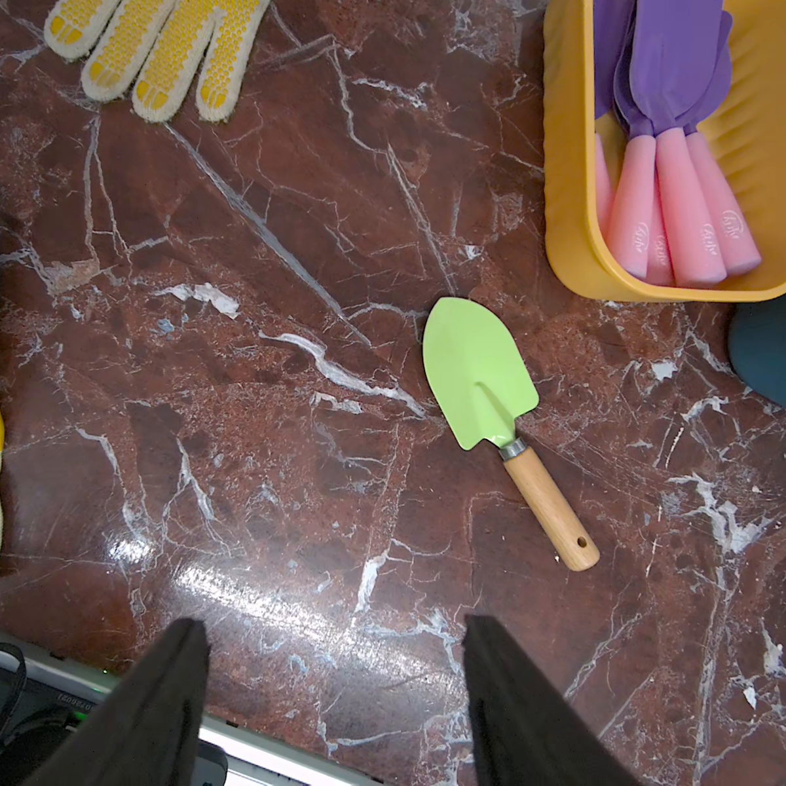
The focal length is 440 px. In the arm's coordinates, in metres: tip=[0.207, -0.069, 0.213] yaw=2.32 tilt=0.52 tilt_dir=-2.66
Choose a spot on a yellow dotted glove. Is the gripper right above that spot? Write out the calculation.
Yellow dotted glove: at (180, 25)
Spot straight below the gripper: (287, 481)
Error right in the picture ~ -0.071 m
Error up in the picture ~ 0.282 m
Picture right, in the arm's axes = (cos(yaw), sin(yaw)) = (cos(2.32), sin(2.32)) = (-0.681, 0.732)
Picture up, in the arm's axes = (-sin(yaw), cos(yaw)) = (-0.732, -0.681)
Move = error right * picture right + error up * picture up = -0.071 * (-0.681, 0.732) + 0.282 * (-0.732, -0.681) = (-0.158, -0.244) m
Goal = tip + move = (0.207, -0.069) + (-0.158, -0.244) = (0.049, -0.313) m
Distance to move = sqrt((-0.158)**2 + (-0.244)**2) = 0.291 m
Lined up (within 0.02 m)? 0.291 >= 0.02, so no
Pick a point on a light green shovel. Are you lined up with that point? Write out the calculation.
Light green shovel: at (473, 361)
Spot straight below the gripper: (287, 481)
Error right in the picture ~ 0.132 m
Error up in the picture ~ 0.077 m
Picture right, in the arm's axes = (cos(yaw), sin(yaw)) = (cos(2.32), sin(2.32)) = (-0.681, 0.732)
Picture up, in the arm's axes = (-sin(yaw), cos(yaw)) = (-0.732, -0.681)
Move = error right * picture right + error up * picture up = 0.132 * (-0.681, 0.732) + 0.077 * (-0.732, -0.681) = (-0.146, 0.044) m
Goal = tip + move = (0.207, -0.069) + (-0.146, 0.044) = (0.061, -0.025) m
Distance to move = sqrt((-0.146)**2 + 0.044**2) = 0.152 m
Lined up (within 0.02 m)? 0.152 >= 0.02, so no
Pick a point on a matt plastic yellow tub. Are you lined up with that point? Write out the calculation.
Matt plastic yellow tub: at (761, 132)
Spot straight below the gripper: (287, 481)
Error right in the picture ~ 0.331 m
Error up in the picture ~ 0.229 m
Picture right, in the arm's axes = (cos(yaw), sin(yaw)) = (cos(2.32), sin(2.32)) = (-0.681, 0.732)
Picture up, in the arm's axes = (-sin(yaw), cos(yaw)) = (-0.732, -0.681)
Move = error right * picture right + error up * picture up = 0.331 * (-0.681, 0.732) + 0.229 * (-0.732, -0.681) = (-0.393, 0.086) m
Goal = tip + move = (0.207, -0.069) + (-0.393, 0.086) = (-0.186, 0.017) m
Distance to move = sqrt((-0.393)**2 + 0.086**2) = 0.402 m
Lined up (within 0.02 m)? 0.402 >= 0.02, so no
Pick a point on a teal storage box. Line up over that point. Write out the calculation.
Teal storage box: at (778, 350)
Spot straight below the gripper: (287, 481)
Error right in the picture ~ 0.330 m
Error up in the picture ~ 0.082 m
Picture right, in the arm's axes = (cos(yaw), sin(yaw)) = (cos(2.32), sin(2.32)) = (-0.681, 0.732)
Picture up, in the arm's axes = (-sin(yaw), cos(yaw)) = (-0.732, -0.681)
Move = error right * picture right + error up * picture up = 0.330 * (-0.681, 0.732) + 0.082 * (-0.732, -0.681) = (-0.285, 0.186) m
Goal = tip + move = (0.207, -0.069) + (-0.285, 0.186) = (-0.078, 0.117) m
Distance to move = sqrt((-0.285)**2 + 0.186**2) = 0.340 m
Lined up already (within 0.02 m)? 0.340 >= 0.02, so no
